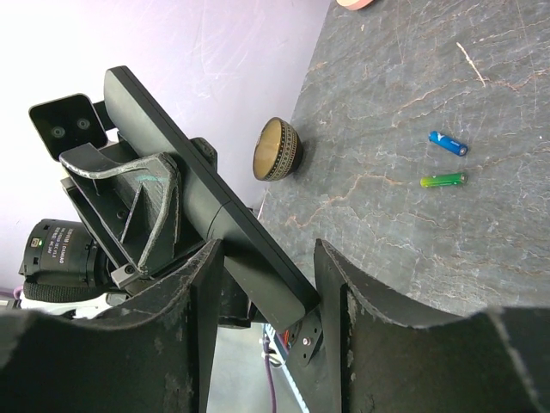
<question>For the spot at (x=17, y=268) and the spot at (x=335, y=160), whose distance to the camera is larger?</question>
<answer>spot at (x=17, y=268)</answer>
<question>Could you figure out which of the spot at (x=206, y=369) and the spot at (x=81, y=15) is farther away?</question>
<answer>spot at (x=81, y=15)</answer>
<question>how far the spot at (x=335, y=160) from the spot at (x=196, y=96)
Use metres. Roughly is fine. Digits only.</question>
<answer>0.33</answer>
